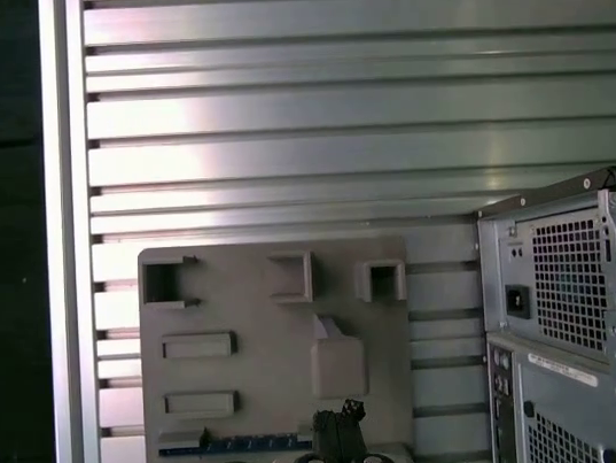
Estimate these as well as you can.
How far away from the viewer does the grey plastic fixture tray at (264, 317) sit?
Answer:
0.364 meters.
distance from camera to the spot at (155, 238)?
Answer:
0.377 meters.
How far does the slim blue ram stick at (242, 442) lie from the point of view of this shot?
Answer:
0.346 meters.
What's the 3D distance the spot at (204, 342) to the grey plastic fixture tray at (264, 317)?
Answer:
0.051 meters.
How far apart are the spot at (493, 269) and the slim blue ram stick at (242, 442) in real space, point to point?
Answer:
0.243 meters.
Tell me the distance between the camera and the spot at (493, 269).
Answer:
0.367 meters.
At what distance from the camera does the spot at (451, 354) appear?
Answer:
0.373 meters.
